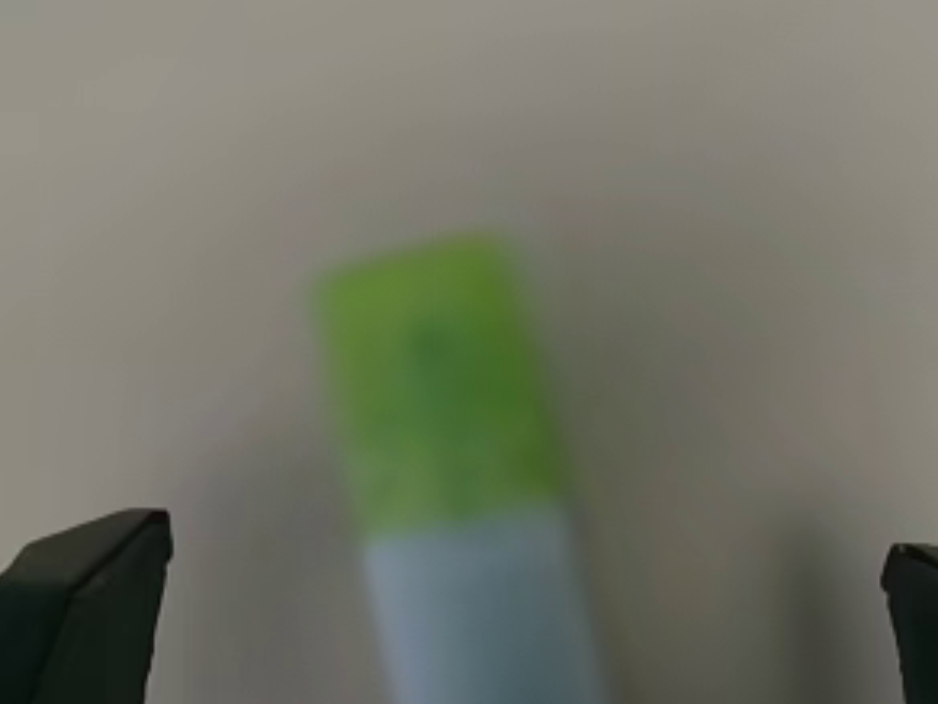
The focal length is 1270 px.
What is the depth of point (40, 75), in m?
0.179
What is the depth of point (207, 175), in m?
0.174
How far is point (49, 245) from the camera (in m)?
0.176
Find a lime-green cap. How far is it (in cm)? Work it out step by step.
Pixel: (425, 329)
Edge pixels: (403, 252), (467, 518)
Size in the image = √((467 - 403)² + (518 - 252)²) = 274 px
Actual size ≈ 3.4 cm
Depth = focal length × actual size / size in the image = 1270 × 3.4 / 274 = 15.8 cm
